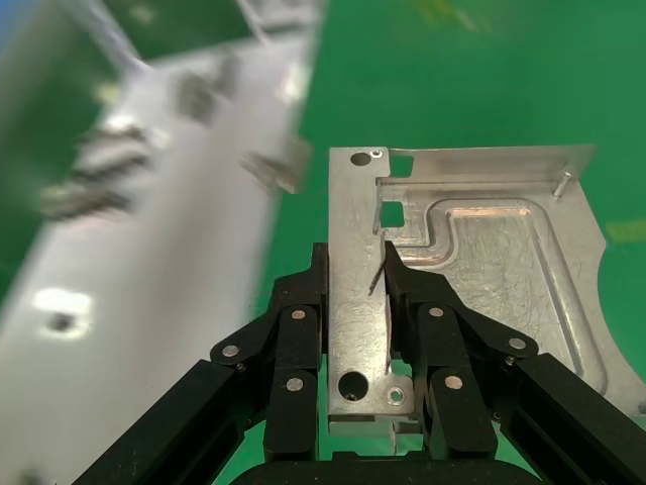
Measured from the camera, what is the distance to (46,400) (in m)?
0.514

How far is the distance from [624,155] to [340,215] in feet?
1.099

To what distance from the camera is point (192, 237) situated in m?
0.595

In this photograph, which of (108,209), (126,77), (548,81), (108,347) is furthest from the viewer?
(126,77)

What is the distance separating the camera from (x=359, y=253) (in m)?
0.156

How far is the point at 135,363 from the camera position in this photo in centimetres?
51.0

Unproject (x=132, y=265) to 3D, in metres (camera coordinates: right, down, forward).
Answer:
(-0.258, 0.031, 0.595)

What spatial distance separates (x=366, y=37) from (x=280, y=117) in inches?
7.41

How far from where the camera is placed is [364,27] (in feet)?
1.866

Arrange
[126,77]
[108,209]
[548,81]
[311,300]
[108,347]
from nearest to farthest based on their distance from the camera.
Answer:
[311,300] → [548,81] → [108,347] → [108,209] → [126,77]

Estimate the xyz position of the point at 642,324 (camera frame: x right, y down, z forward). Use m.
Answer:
(0.224, 0.058, 0.305)

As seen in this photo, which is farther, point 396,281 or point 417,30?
point 417,30

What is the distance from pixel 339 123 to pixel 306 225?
13.6cm

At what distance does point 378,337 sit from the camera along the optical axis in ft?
0.448

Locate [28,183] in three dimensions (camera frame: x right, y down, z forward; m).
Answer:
(-0.544, -0.109, 0.807)

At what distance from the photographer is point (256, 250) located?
1.823 ft

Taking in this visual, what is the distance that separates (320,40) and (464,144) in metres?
0.268

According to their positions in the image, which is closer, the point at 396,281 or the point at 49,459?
the point at 396,281

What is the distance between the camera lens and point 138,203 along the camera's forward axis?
66.0cm

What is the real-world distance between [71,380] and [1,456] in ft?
0.338

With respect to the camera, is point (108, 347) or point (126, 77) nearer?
point (108, 347)

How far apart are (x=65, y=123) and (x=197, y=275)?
55.0 centimetres

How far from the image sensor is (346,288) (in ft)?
0.486
